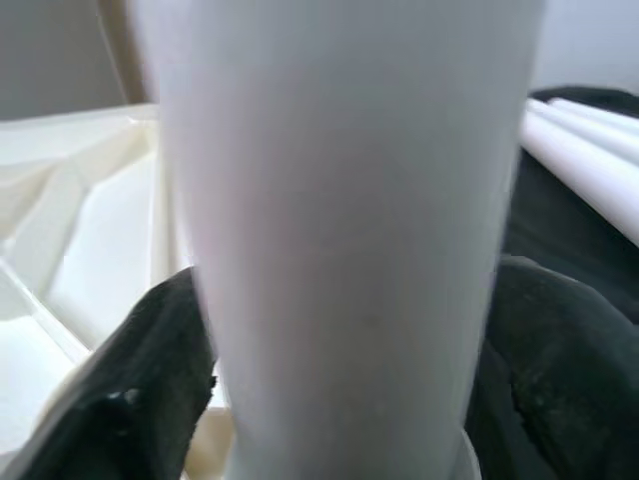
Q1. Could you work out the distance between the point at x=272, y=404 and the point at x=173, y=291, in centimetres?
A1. The distance is about 2.6 centimetres.

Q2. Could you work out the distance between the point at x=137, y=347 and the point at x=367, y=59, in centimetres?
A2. The distance is about 5.2 centimetres.

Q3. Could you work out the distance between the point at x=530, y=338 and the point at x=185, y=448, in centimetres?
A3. The distance is about 6.0 centimetres.

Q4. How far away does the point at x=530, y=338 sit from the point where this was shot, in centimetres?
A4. Looks like 6.8 centimetres.

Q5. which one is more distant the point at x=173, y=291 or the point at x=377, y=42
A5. The point at x=173, y=291 is further.

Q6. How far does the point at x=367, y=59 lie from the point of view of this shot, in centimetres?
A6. The point at x=367, y=59 sits about 4.2 centimetres away.

